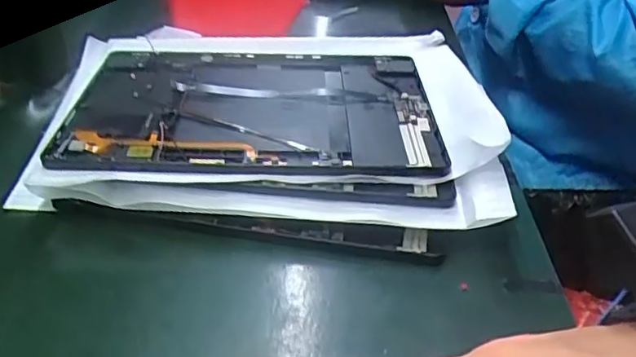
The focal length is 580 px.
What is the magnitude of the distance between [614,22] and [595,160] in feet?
0.636

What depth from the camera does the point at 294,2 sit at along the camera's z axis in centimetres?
53.3

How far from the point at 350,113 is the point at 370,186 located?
2.92 inches

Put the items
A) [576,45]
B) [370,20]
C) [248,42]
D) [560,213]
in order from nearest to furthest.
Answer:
1. [248,42]
2. [576,45]
3. [560,213]
4. [370,20]

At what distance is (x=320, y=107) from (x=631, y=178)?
46.4 centimetres

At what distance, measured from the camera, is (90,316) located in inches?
11.23

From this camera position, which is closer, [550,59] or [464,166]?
[464,166]

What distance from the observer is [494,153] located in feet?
1.071

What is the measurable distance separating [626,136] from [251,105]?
45.0 centimetres

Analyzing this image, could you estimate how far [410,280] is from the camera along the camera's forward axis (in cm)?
31.1

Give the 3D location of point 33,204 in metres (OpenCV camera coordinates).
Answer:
(-0.171, 0.016, 0.347)

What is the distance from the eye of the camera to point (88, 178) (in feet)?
1.050

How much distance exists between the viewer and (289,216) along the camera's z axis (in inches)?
12.66

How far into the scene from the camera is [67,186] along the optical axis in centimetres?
32.3

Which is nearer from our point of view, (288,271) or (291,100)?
(288,271)

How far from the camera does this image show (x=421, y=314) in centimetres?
29.4

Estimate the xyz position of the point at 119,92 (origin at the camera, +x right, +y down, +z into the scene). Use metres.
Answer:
(-0.136, -0.059, 0.395)

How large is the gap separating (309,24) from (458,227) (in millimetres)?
351

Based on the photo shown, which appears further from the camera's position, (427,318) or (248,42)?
(248,42)

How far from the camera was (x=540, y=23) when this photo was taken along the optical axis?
1.856 ft

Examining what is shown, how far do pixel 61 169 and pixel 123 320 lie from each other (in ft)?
0.324

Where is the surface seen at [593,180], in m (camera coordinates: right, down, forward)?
(0.327, 0.002, 0.686)

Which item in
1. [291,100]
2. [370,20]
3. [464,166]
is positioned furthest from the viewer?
[370,20]
